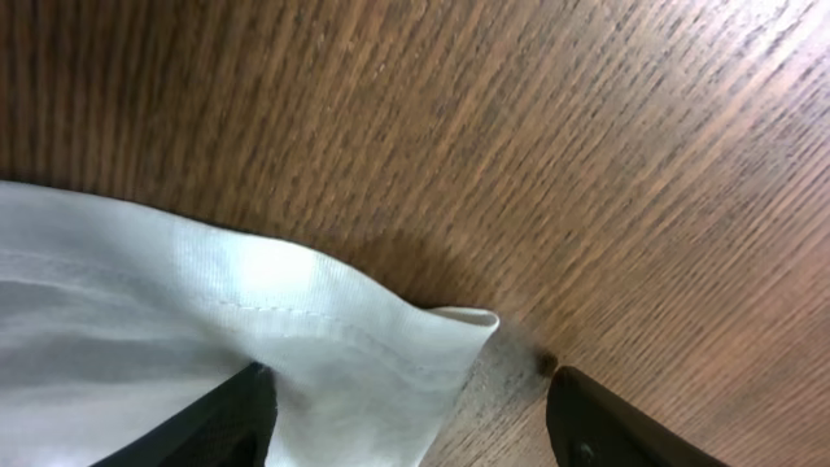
Query: In which direction and by how much should the end effector translate sideways to align with the white cloth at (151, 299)? No need to be exact. Reply in plain English.
Result: Probably 0.05 meters left.
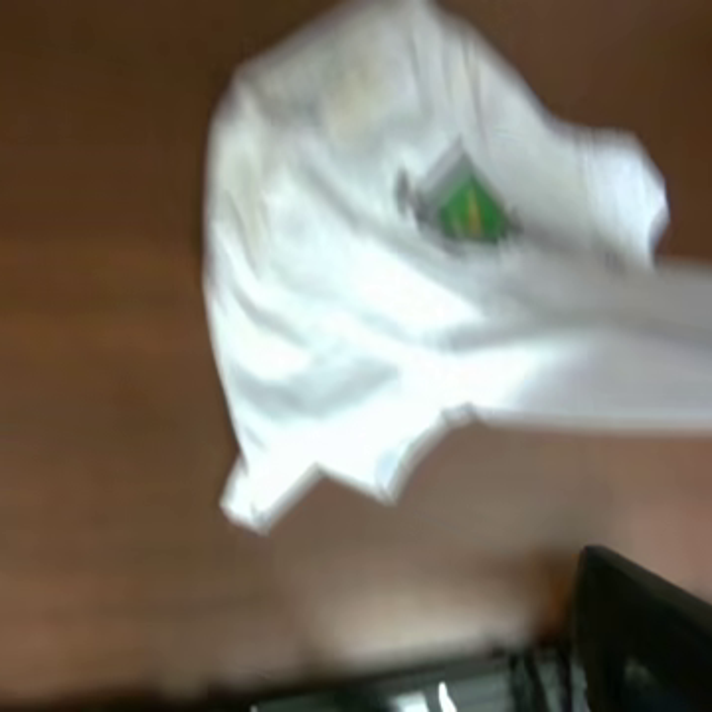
Query: In which direction and by how much should the end effector translate sideways to align with the white cloth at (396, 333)? No need to be exact. Reply in plain English.
Result: Probably 0.10 meters right.
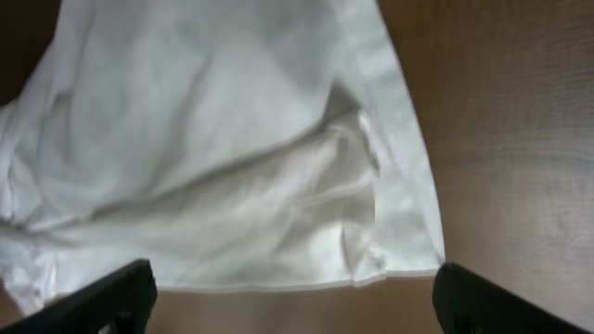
Query: In which direction and by how much should the end effector translate sideways to align with the white cloth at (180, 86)? No need to be exact. Reply in plain English.
Result: Probably 0.08 meters left.
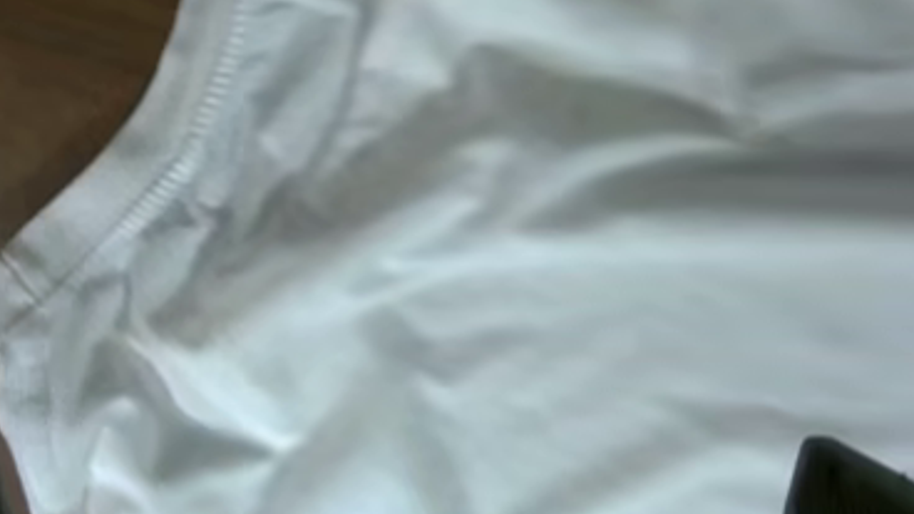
Query: In which direction and by how much should the end effector translate sideways to align with the white cloth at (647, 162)? No need to be exact. Reply in plain English.
Result: Probably 0.07 meters right.
